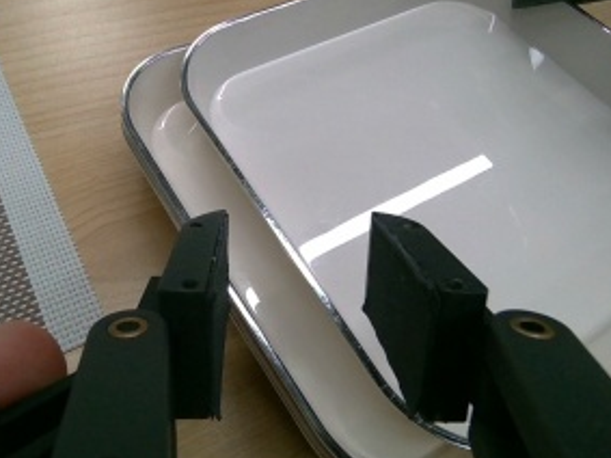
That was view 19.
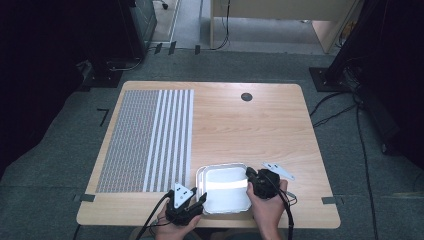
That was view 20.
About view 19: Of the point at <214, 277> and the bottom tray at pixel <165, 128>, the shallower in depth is the point at <214, 277>.
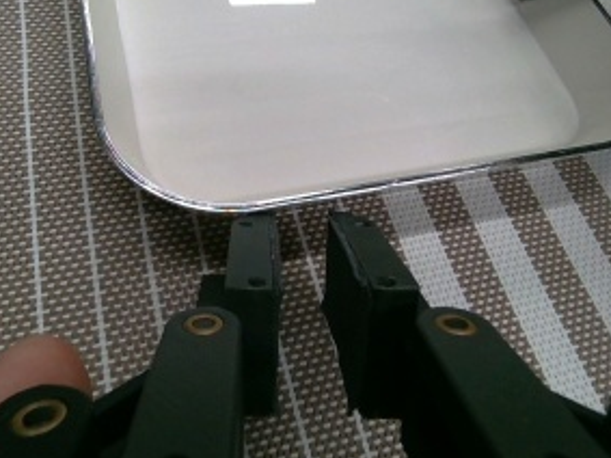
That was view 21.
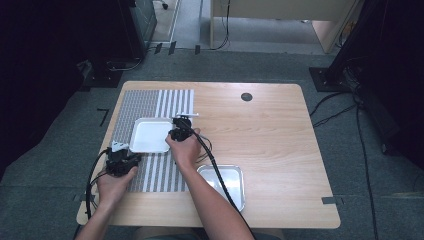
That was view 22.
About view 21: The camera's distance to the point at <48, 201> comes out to 110 mm.
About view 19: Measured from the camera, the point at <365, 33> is 207 mm away.
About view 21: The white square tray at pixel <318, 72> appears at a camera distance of 135 mm.
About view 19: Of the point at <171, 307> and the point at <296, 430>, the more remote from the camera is the point at <296, 430>.
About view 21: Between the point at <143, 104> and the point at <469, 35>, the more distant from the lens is the point at <469, 35>.
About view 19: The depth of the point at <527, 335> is 69 mm.
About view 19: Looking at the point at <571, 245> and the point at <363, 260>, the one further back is the point at <571, 245>.
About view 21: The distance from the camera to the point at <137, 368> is 99 mm.
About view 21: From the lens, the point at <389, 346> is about 74 mm away.
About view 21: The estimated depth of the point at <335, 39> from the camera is 144 mm.
